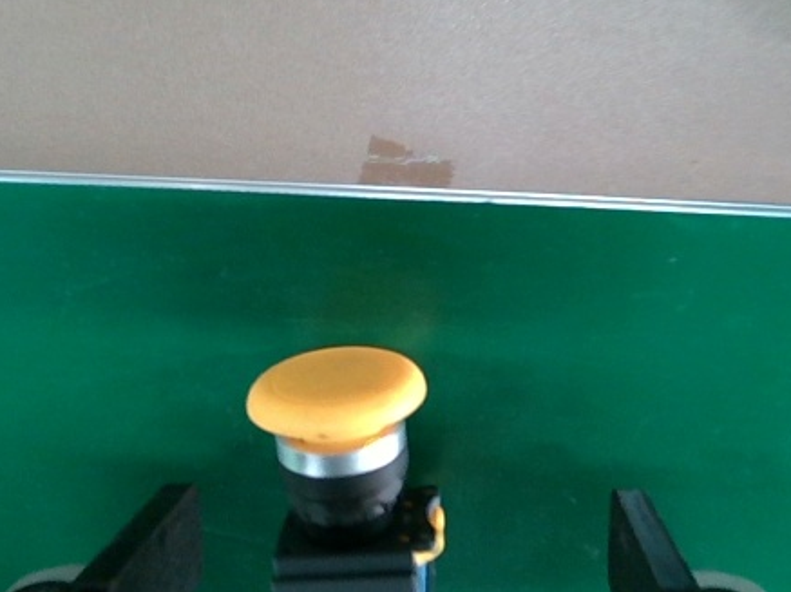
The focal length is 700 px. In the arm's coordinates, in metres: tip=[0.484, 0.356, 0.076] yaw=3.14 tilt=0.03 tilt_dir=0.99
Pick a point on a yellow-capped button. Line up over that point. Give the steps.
Yellow-capped button: at (341, 511)
Spot straight below the gripper: (411, 507)
Offset right in the picture ≈ -0.013 m
Offset up in the picture ≈ 0.009 m
Picture right, in the arm's axes = (cos(yaw), sin(yaw)) = (cos(3.14), sin(3.14)) = (-1.000, 0.002)
Picture up, in the arm's axes = (-sin(yaw), cos(yaw)) = (-0.002, -1.000)
Move = offset right × picture right + offset up × picture up = -0.013 × (-1.000, 0.002) + 0.009 × (-0.002, -1.000) = (0.013, -0.009) m
New position = tip + move = (0.484, 0.356) + (0.013, -0.009) = (0.497, 0.347) m
Distance to move = √(0.013² + (-0.009)²) = 0.016 m
Lined up before moving (within 0.02 m)? 0.016 < 0.02, so yes
